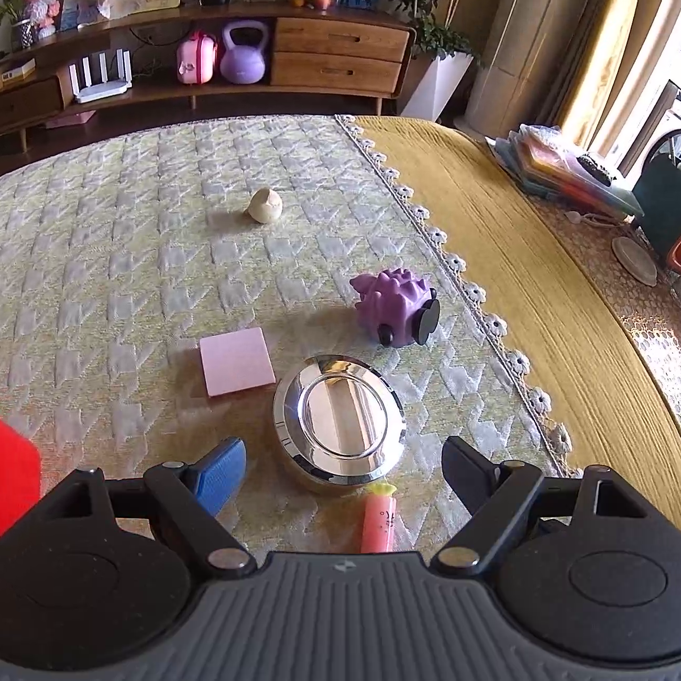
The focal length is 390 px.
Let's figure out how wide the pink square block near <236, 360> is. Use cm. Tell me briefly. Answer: It's about 4.1 cm across.
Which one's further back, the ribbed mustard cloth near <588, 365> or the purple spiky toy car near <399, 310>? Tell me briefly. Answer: The ribbed mustard cloth is the more distant one.
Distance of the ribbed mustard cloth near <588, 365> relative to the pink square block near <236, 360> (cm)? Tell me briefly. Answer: About 29.2 cm, straight-line.
